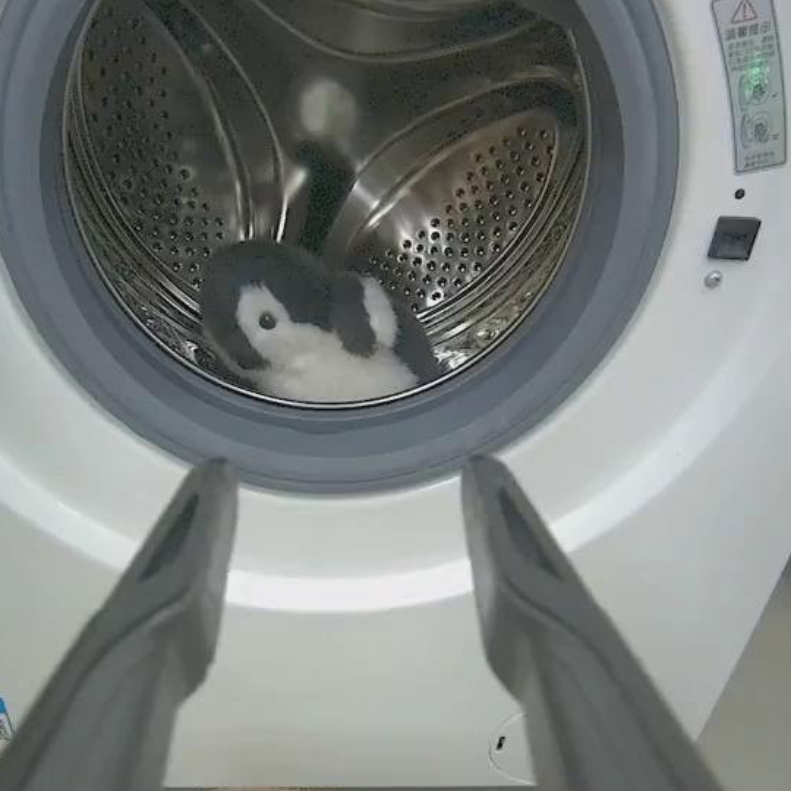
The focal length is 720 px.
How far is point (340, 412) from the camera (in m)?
0.500
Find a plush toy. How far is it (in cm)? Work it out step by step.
Pixel: (309, 339)
Edges: (200, 301), (439, 361)
Apparent size = sqrt((439 - 200)^2 + (361 - 301)^2) = 246 px
Actual size ≈ 18.5 cm
Depth = focal length * actual size / apparent size = 720 * 18.5 / 246 = 54.1 cm
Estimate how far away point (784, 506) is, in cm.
43.9
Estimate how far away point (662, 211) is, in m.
0.359
